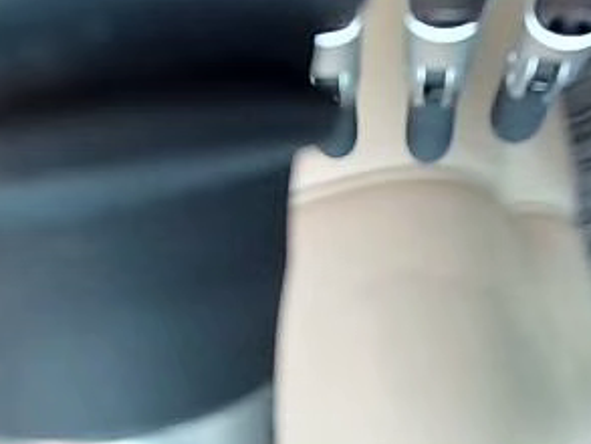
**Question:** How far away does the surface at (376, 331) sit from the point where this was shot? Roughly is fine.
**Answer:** 33 cm

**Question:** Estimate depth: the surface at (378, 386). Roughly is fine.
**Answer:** 32 cm

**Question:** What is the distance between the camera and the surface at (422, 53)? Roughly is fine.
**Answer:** 14 cm

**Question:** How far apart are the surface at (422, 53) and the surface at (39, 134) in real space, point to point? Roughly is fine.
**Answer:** 11 cm

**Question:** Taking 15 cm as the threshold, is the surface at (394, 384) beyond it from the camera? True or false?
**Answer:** true

